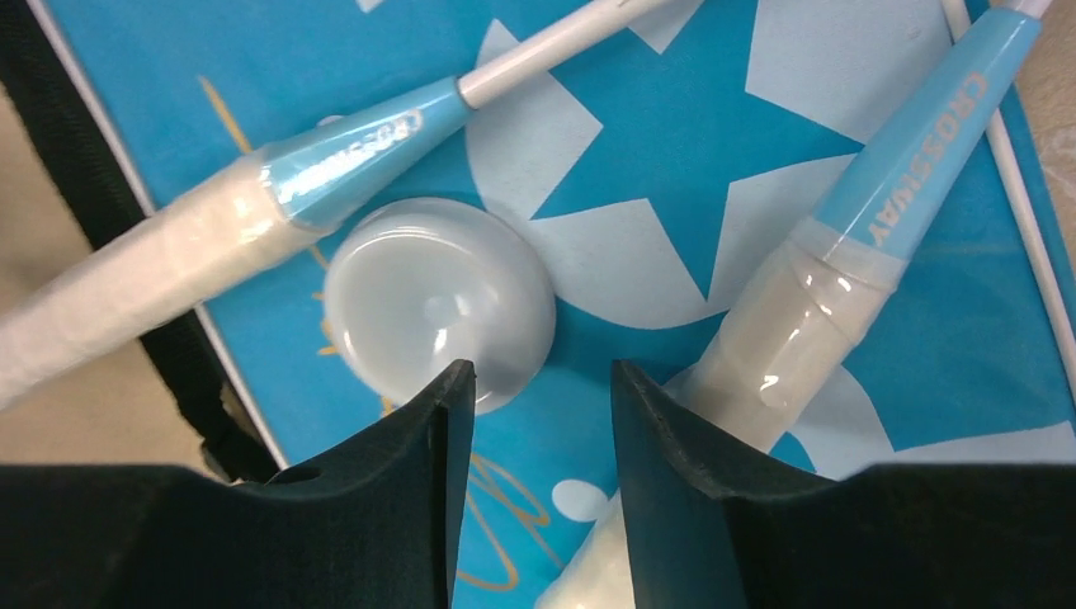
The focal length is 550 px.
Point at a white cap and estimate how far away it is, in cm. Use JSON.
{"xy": [438, 288], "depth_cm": 14.4}
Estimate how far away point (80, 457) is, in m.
0.255
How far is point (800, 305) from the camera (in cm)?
11.6
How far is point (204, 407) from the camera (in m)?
0.196
